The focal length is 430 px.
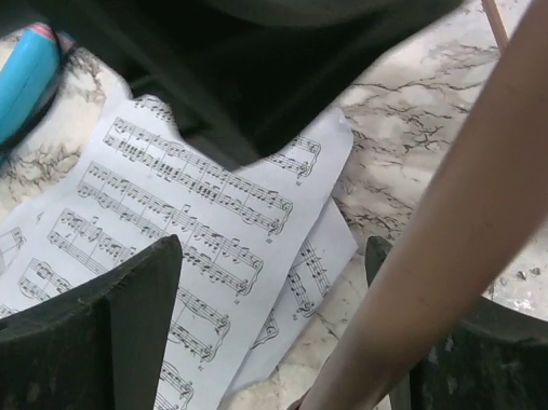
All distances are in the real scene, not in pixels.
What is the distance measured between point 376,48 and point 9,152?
0.380 meters

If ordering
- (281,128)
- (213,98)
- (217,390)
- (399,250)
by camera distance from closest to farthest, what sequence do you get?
(399,250) → (213,98) → (281,128) → (217,390)

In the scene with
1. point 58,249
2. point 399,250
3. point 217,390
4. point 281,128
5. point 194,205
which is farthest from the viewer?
point 58,249

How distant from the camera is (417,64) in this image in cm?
26.8

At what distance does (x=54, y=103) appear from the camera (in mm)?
381

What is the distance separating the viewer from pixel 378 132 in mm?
265

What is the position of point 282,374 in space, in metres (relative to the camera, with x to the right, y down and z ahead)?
(0.005, 0.099, 0.249)

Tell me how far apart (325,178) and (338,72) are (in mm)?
150

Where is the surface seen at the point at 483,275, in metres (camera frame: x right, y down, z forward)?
(0.029, 0.010, 0.057)

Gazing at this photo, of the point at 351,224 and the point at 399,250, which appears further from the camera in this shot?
the point at 351,224

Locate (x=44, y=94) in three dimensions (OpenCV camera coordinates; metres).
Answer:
(-0.209, -0.101, 0.387)

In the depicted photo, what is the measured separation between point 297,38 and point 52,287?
301 mm

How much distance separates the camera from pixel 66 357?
77 millimetres

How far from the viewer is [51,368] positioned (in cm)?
7.2

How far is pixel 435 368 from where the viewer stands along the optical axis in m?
0.080

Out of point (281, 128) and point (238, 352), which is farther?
point (238, 352)

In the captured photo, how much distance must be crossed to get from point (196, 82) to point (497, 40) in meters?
0.247

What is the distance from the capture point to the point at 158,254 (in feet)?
0.420

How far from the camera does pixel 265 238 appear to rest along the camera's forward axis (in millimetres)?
268

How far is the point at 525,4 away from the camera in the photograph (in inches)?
9.99

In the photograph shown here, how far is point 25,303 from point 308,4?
337mm

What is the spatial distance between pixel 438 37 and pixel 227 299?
8.52 inches

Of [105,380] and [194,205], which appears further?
[194,205]
